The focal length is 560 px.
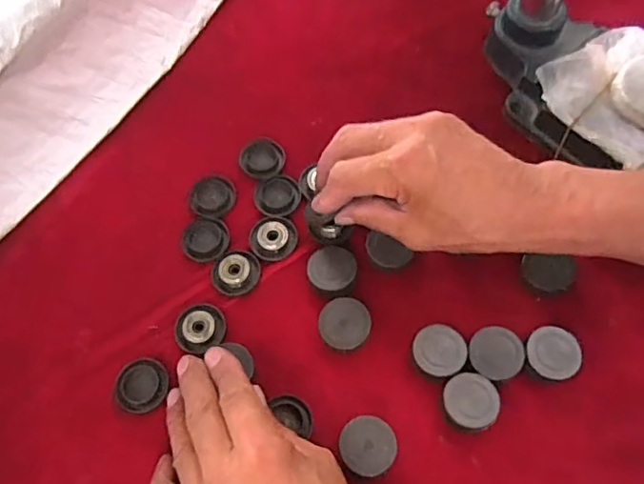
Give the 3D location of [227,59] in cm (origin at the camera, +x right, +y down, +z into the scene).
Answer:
(-7.7, -14.9, 45.9)

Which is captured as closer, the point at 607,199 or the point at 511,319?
the point at 607,199

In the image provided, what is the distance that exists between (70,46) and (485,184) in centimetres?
35.2

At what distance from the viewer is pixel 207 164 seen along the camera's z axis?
0.427 meters

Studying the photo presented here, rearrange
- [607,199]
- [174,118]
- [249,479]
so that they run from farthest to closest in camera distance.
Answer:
[174,118], [607,199], [249,479]

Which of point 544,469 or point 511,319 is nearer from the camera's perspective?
point 544,469

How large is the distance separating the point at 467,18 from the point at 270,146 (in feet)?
0.653

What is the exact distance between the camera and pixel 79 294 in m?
0.385

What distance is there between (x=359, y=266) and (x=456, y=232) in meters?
0.083

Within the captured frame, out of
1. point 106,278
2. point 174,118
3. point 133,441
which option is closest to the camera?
point 133,441

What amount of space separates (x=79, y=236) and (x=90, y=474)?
0.158 metres

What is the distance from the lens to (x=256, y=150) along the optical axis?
424mm

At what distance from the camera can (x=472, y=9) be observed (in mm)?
469

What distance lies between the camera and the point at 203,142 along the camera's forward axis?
0.435 meters

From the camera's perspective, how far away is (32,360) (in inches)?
14.41

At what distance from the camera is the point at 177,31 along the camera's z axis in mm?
463

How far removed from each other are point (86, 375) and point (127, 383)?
3.2 cm

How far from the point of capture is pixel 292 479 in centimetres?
27.1

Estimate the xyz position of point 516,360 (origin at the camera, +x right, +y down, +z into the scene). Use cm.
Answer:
(11.8, 7.2, 34.3)

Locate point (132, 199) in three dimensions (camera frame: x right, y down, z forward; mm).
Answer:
(-138, -31, 412)

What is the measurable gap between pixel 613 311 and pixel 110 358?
32.5cm

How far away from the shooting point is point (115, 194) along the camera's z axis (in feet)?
1.356

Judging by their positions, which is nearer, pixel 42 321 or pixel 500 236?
pixel 500 236
